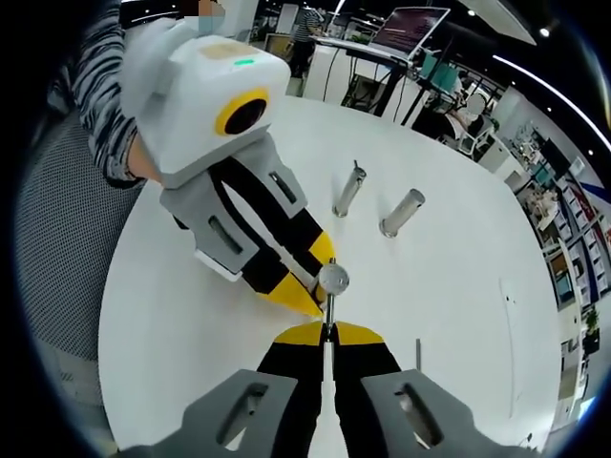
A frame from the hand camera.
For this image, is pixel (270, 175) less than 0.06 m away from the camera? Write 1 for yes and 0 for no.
0

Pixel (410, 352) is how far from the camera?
About 0.161 m from the camera.

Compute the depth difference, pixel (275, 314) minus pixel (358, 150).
Roughly -0.165 m.

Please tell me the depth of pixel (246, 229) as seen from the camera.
Roughly 0.114 m from the viewpoint.

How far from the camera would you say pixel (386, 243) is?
Close to 0.225 m.

